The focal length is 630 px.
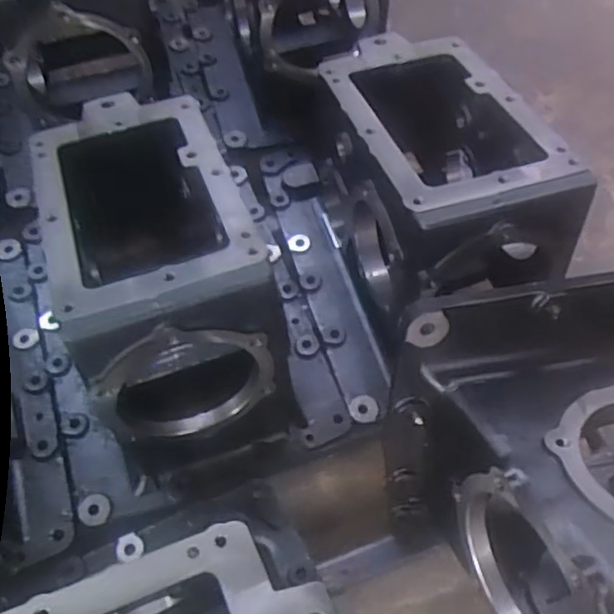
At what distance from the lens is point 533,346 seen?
1.540 ft

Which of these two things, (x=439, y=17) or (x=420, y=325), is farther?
(x=439, y=17)

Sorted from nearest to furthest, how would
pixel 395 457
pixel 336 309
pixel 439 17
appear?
pixel 395 457
pixel 336 309
pixel 439 17

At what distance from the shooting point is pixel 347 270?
0.745 m

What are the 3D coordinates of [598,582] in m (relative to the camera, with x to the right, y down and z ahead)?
(0.161, 0.152, 0.349)

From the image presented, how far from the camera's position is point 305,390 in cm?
67.1

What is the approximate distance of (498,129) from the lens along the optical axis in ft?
2.139

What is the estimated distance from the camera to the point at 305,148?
84.0cm

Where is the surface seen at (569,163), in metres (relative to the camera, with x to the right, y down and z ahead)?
(0.228, -0.124, 0.548)

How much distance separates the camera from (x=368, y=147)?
0.579 meters

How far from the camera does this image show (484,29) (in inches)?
46.63

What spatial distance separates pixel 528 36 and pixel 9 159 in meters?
0.946

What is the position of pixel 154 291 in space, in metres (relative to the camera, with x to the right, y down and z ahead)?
(-0.115, -0.012, 0.476)

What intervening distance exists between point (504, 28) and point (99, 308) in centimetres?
104.6

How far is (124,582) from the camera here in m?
0.405

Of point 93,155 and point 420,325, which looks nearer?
point 420,325

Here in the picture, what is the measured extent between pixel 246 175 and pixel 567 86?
675mm

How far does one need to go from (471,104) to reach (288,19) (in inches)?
20.74

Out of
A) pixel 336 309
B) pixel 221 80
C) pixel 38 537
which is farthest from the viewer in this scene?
pixel 221 80

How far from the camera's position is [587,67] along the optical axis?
3.816ft

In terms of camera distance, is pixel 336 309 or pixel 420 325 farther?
pixel 336 309

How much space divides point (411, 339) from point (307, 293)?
29.6cm

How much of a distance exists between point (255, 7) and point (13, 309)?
447 mm
